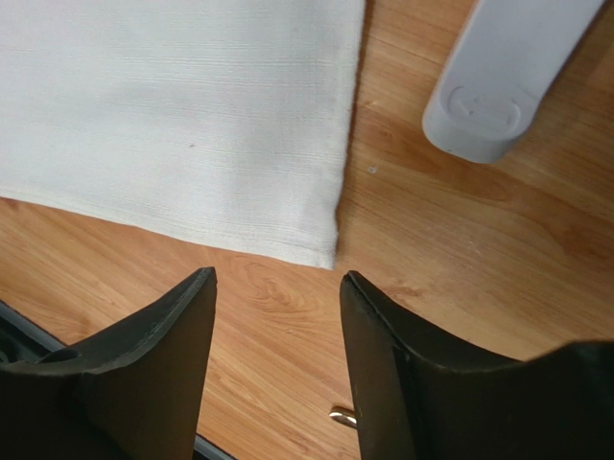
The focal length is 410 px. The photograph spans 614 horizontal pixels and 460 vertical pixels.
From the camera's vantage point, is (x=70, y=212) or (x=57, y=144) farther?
(x=70, y=212)

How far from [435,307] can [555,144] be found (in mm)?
83

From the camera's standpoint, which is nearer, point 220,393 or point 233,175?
point 233,175

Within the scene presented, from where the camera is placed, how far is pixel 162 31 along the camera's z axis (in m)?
0.176

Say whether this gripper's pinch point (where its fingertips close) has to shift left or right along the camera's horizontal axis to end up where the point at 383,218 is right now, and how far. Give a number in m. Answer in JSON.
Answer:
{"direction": "right", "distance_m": 0.044}

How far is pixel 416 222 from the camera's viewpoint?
0.177 meters

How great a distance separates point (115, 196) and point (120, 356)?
0.183 m

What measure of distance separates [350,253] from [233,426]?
0.177 meters

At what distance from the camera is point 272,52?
16.4 cm

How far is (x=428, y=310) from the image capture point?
19.3cm

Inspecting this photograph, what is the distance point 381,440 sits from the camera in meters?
0.089

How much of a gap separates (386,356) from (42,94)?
0.757ft

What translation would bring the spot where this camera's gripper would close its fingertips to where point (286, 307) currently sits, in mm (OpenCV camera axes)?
(0, 25, 73)

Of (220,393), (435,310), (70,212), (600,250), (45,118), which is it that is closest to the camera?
(600,250)

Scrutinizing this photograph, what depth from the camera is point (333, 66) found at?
15.9cm

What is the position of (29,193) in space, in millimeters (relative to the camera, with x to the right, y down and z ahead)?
(-182, -24, 256)

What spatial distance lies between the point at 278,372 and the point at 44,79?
21.1 cm

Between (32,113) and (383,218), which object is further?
(32,113)

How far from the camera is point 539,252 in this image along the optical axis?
0.541 ft

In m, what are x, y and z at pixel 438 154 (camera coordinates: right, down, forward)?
(0.050, -0.029, 0.161)

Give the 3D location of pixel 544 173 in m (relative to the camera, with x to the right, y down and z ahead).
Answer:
(0.084, -0.020, 0.152)

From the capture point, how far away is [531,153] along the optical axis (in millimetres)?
151

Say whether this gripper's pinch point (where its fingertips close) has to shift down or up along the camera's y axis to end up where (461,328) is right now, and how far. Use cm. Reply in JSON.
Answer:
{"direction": "down", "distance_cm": 2.8}

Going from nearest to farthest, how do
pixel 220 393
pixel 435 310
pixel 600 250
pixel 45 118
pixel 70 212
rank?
pixel 600 250, pixel 435 310, pixel 45 118, pixel 70 212, pixel 220 393

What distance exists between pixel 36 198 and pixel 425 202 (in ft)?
0.786

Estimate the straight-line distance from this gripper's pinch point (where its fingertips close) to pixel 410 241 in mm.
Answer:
65

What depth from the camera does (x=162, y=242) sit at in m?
0.234
